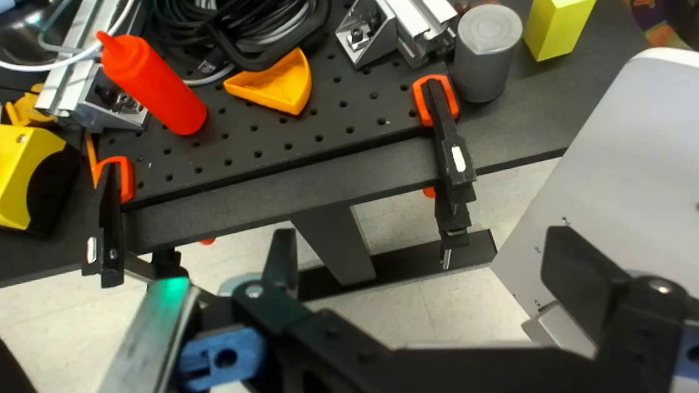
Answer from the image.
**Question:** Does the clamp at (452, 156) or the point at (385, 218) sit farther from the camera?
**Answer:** the point at (385, 218)

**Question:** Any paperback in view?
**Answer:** no

